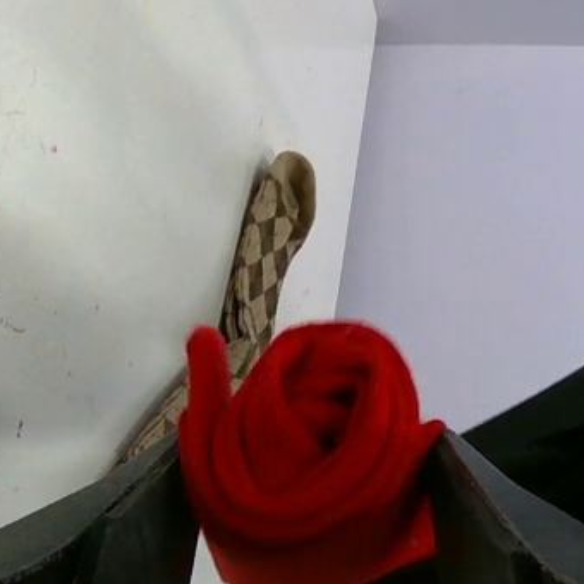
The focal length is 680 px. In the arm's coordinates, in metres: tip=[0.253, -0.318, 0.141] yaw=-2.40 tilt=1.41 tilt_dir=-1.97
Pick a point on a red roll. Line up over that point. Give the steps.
Red roll: pixel (308, 461)
Where the gripper would land: (316, 439)
Gap right in the image ≈ -0.022 m
Gap up in the image ≈ 0.010 m, ignoring height (the point only appears below the landing spot because of the viewpoint)
Image right, in the arm's axes = (cos(yaw), sin(yaw)) = (cos(-2.40), sin(-2.40)) = (-0.737, -0.675)
Image up, in the arm's axes = (-sin(yaw), cos(yaw)) = (0.675, -0.737)
Move = gap right × image right + gap up × image up = -0.022 × (-0.737, -0.675) + 0.010 × (0.675, -0.737) = (0.023, 0.007) m
Target = tip + move = (0.253, -0.318) + (0.023, 0.007) = (0.276, -0.311) m
Distance to move = √(0.023² + 0.007²) = 0.024 m
Already lined up (within 0.02 m)? 0.024 ≥ 0.02, so no
